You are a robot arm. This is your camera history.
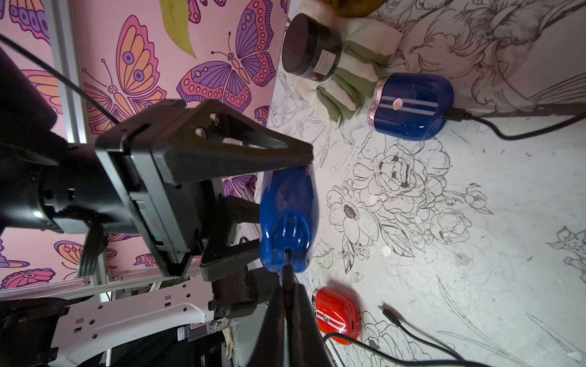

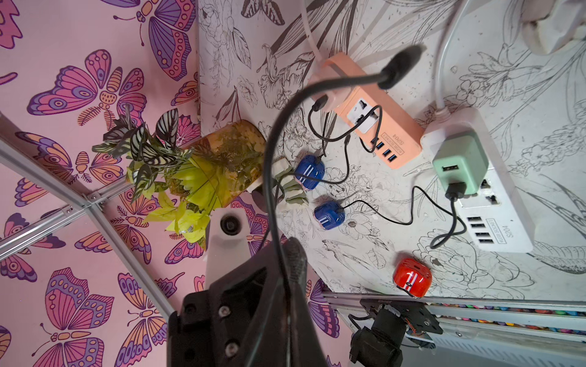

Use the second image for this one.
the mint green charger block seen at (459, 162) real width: 4.8 cm.
